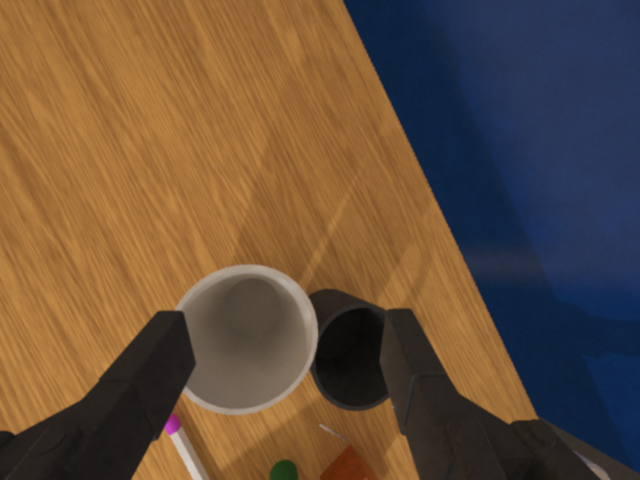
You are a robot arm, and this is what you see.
(1) Any idea how far the mug located at (348, 350) is from the cup located at (248, 338)? In centimetres, please. Digits only.
Solution: 10.1
(2) How far does the cup located at (248, 338) lie from the point of view of this shot? In centimetres, please. Digits only.
Solution: 23.3
(3) What's the camera's distance to the block located at (349, 475)? In centimetres, please. Digits only.
Solution: 23.0
